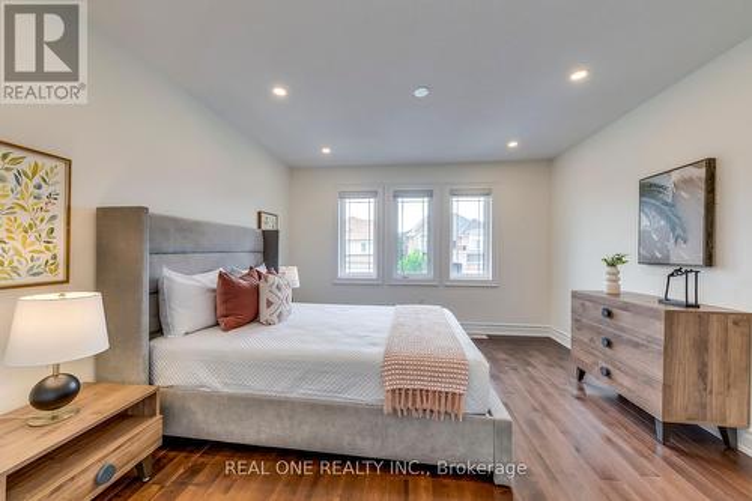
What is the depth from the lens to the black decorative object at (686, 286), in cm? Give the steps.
Edges: (679, 266), (679, 307)
Physical size parallel to the image plane: about 28.5 cm
Apparent size = 307 - 266 = 41 px
Focal length: about 300 px
Depth = focal length * physical size / apparent size = 300 * 28.5 / 41 = 208.5 cm
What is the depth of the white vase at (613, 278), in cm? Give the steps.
Edges: (613, 266), (613, 294)
Physical size parallel to the image plane: about 24.6 cm
Apparent size = 294 - 266 = 28 px
Depth = focal length * physical size / apparent size = 300 * 24.6 / 28 = 263.6 cm
